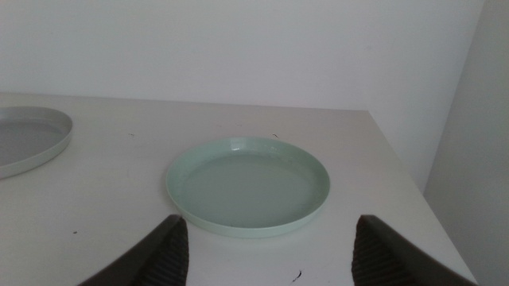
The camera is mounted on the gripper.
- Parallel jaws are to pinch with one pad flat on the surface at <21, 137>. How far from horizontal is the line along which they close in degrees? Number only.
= 89
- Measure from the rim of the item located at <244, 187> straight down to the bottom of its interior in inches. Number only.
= 0.7
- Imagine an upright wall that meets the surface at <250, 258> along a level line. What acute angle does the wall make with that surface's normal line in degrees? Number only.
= 0
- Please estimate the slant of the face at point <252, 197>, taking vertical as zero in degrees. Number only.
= 89
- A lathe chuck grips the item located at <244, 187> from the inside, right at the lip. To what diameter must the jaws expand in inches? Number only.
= 7.1
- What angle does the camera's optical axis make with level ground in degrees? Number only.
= 28
